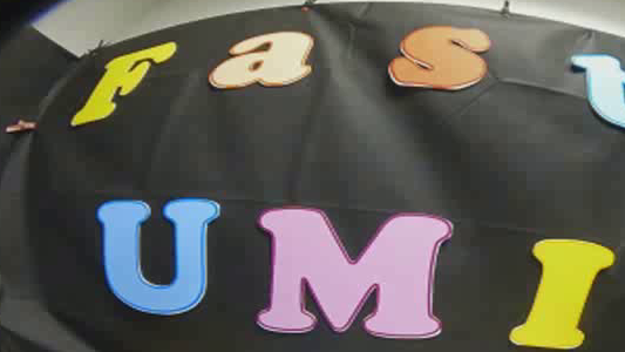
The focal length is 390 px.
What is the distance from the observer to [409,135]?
2.250ft

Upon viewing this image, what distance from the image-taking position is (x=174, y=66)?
84.1 cm

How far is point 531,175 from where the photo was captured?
0.618 m

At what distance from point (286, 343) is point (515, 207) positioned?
54.8 cm

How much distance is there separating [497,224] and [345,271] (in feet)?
0.993

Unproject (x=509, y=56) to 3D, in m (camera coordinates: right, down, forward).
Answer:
(0.375, -0.307, 0.681)

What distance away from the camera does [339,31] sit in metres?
0.774

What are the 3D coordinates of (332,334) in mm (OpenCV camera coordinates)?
(24, 344, 671)

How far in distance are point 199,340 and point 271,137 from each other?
49.9 centimetres

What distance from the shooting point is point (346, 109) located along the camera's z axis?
2.354 feet

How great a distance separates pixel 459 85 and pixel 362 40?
23.0 cm

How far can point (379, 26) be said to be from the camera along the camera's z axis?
0.755 m

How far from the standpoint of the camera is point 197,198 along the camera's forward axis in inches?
29.89

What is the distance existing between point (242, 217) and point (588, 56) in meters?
0.822

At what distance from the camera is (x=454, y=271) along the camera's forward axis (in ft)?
2.063

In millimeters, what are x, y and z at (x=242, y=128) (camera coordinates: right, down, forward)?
(-147, -112, 756)

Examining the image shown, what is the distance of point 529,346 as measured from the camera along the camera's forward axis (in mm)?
577

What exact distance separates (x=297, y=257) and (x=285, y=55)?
47.6 centimetres
